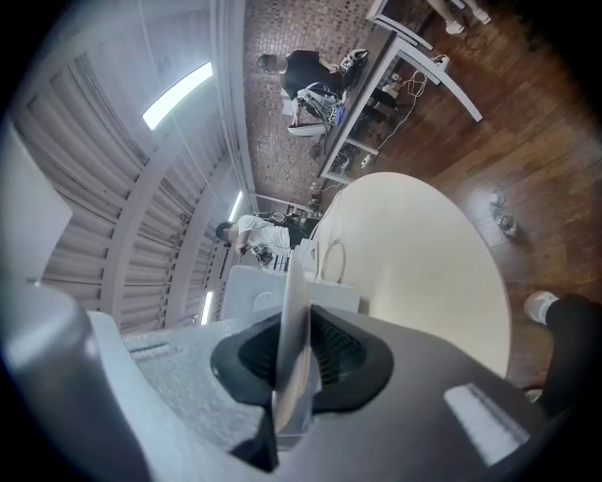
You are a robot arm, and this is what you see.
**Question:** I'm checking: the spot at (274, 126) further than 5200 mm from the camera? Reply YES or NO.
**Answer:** NO

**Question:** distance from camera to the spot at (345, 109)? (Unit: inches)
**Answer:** 27 in

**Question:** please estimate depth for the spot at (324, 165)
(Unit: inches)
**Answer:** 41 in

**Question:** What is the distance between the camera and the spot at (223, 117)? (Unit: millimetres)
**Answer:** 1799 mm

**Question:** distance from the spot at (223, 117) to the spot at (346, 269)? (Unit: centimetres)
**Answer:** 300 cm

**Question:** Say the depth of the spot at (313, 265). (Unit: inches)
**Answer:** 23 in

